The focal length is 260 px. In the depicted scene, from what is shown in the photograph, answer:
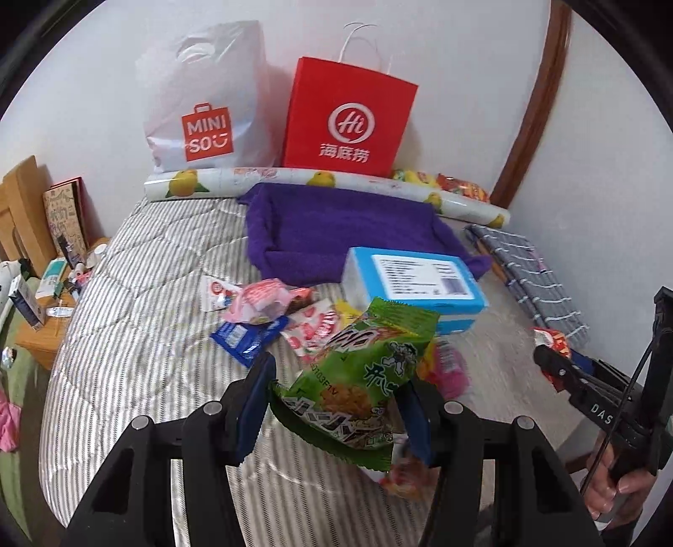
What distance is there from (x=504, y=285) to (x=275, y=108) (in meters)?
0.580

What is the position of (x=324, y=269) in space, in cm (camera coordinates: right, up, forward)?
(-0.9, 2.6, 29.5)

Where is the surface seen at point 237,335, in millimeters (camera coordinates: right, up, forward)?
(-87, -40, 226)

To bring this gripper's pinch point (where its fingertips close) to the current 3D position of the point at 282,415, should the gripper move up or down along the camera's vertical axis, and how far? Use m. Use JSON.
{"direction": "down", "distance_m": 0.018}

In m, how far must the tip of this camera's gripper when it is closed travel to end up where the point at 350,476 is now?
0.119

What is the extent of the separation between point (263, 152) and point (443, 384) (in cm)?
46.5

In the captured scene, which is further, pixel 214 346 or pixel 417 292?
pixel 417 292

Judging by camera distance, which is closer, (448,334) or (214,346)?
(214,346)

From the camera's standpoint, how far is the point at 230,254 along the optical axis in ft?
1.053

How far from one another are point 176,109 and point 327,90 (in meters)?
0.261

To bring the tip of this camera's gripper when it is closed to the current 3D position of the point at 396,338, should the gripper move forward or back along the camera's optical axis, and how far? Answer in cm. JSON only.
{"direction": "back", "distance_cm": 3.6}

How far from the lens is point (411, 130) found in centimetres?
53.6

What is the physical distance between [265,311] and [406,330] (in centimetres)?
15.4

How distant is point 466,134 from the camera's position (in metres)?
0.551

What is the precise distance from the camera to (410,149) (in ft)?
1.894

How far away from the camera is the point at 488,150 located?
59.3 centimetres

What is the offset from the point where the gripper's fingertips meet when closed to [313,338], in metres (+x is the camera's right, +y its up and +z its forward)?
(-0.017, -0.010, 0.114)

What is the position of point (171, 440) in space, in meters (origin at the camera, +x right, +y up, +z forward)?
(-0.051, -0.047, 0.061)

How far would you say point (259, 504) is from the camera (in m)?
0.139

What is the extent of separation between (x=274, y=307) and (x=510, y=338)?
1.094 ft

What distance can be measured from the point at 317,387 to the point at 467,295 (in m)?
0.236

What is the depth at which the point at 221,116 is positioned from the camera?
1.064ft

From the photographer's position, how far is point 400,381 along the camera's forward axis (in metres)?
0.089

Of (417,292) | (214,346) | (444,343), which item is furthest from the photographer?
(417,292)

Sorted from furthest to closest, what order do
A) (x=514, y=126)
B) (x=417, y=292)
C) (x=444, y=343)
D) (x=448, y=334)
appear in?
(x=514, y=126) > (x=448, y=334) > (x=417, y=292) > (x=444, y=343)

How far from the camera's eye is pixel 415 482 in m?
0.138

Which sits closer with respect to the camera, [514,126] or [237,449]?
[237,449]
